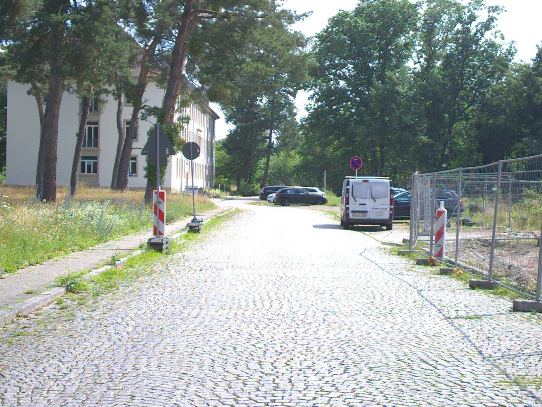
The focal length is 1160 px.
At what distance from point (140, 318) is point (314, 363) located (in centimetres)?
384

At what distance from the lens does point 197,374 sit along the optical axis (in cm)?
917

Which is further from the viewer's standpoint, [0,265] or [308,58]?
[308,58]

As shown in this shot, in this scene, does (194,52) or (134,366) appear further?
(194,52)

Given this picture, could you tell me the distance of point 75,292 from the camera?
1656cm

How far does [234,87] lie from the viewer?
54.7 metres

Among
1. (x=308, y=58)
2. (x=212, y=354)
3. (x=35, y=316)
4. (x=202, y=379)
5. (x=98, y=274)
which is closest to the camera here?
(x=202, y=379)

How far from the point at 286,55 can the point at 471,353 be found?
156 ft

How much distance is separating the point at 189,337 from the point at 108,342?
0.81 m

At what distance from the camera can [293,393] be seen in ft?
27.4

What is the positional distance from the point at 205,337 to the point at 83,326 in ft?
5.95

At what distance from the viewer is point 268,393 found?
330 inches

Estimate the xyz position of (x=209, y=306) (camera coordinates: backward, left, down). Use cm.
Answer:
(-1450, 76, 127)

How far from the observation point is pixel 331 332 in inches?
468

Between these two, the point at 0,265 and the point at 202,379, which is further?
the point at 0,265

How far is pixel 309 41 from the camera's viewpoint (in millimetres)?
67073

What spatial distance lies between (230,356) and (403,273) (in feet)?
38.5

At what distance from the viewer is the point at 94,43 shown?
49.7 meters

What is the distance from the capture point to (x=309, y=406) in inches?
306

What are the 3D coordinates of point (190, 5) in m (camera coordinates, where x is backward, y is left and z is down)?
(-69.13, 4.82, -11.68)

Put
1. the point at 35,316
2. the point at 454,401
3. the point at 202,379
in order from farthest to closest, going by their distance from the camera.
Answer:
1. the point at 35,316
2. the point at 202,379
3. the point at 454,401

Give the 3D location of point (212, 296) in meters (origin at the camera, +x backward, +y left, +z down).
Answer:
(-15.86, 0.80, 1.26)

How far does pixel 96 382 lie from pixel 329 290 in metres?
8.31
